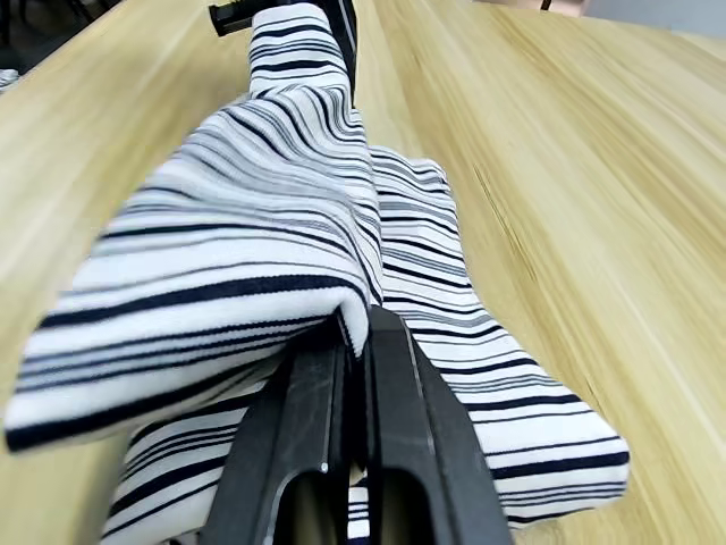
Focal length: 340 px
the point at (38, 69) camera depth = 28.7 cm
the point at (307, 369) z distance from camera = 6.7 cm
less depth (the point at (410, 374) vs the point at (241, 142)) = the point at (410, 374)
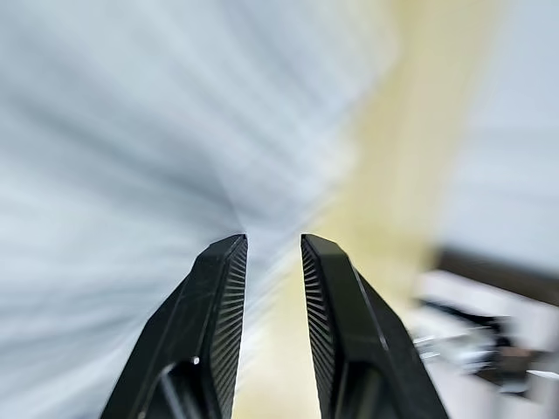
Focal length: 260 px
the point at (44, 141) camera depth = 6.2 cm
the point at (53, 317) z distance from camera = 7.7 cm
less depth (the point at (327, 257) vs the point at (222, 153)) = the point at (327, 257)
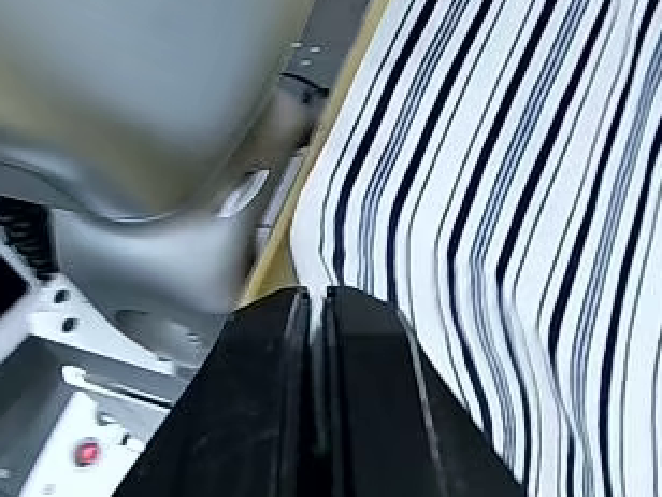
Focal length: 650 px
the point at (269, 414) camera depth = 6.5 cm
the point at (390, 76) z distance from camera = 21.0 cm
less depth (the point at (407, 149) vs the point at (237, 330)) = the point at (237, 330)
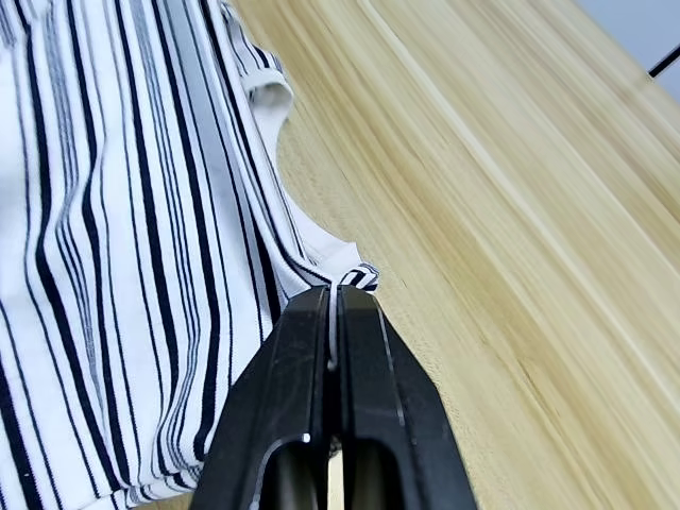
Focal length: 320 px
the point at (435, 360) camera depth = 17.6 cm
the point at (79, 16) z distance from camera = 19.2 cm
less depth (the point at (432, 252) vs the point at (496, 101)) = the point at (432, 252)
